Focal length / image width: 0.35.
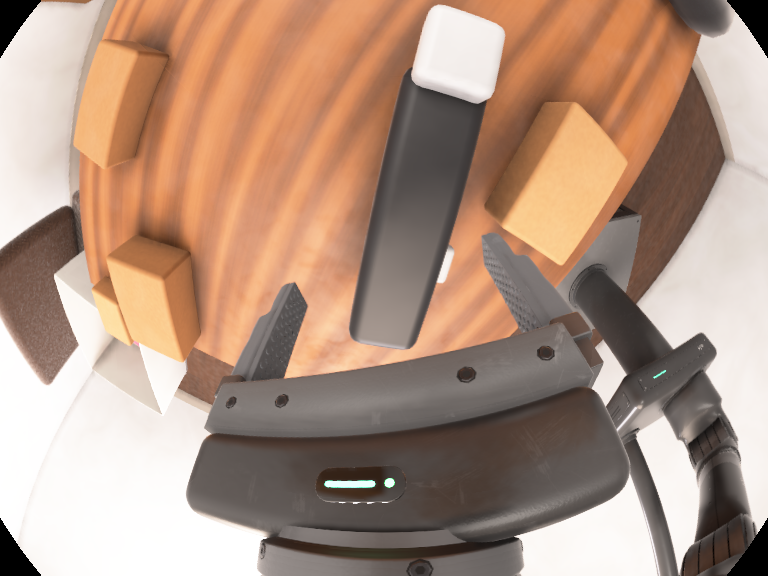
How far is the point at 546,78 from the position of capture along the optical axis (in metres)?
0.152

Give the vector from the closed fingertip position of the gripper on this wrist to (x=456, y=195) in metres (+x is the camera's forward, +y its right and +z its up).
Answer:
(0.013, 0.046, 0.052)

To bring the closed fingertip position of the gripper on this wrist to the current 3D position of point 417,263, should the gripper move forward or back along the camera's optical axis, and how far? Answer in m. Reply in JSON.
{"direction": "forward", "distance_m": 0.033}

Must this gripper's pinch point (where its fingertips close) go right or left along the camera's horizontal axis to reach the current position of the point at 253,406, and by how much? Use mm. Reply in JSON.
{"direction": "left", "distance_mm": 41}

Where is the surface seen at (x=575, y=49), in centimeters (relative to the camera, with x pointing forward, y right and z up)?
(12.9, 17.3, 21.5)

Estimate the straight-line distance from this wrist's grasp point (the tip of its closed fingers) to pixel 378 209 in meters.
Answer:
0.047

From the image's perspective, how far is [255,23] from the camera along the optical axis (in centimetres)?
12.7

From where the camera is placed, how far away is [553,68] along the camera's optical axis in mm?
145

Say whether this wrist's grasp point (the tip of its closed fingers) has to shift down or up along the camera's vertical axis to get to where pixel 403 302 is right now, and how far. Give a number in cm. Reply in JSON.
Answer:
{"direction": "down", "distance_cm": 2.0}

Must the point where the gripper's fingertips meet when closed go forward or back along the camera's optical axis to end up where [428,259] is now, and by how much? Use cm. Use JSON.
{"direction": "forward", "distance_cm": 3.1}

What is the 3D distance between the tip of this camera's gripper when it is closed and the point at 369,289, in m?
0.044

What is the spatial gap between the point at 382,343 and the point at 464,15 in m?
0.244

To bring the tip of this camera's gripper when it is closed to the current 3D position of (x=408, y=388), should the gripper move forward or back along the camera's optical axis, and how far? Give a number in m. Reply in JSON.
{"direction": "back", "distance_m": 0.093}

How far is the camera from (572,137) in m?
0.141

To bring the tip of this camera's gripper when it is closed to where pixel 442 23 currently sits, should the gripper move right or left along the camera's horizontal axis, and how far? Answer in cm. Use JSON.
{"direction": "right", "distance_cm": 3.1}

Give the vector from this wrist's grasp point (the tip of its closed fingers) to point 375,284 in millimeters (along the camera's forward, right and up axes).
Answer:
(39, -8, -6)

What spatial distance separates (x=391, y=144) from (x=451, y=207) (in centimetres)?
5.7

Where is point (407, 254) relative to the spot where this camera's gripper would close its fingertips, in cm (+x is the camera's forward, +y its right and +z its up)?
(2.9, 1.4, 1.4)

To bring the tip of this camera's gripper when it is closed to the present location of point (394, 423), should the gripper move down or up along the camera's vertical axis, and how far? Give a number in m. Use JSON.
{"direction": "down", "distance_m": 0.039}

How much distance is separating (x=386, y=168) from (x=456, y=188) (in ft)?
0.156
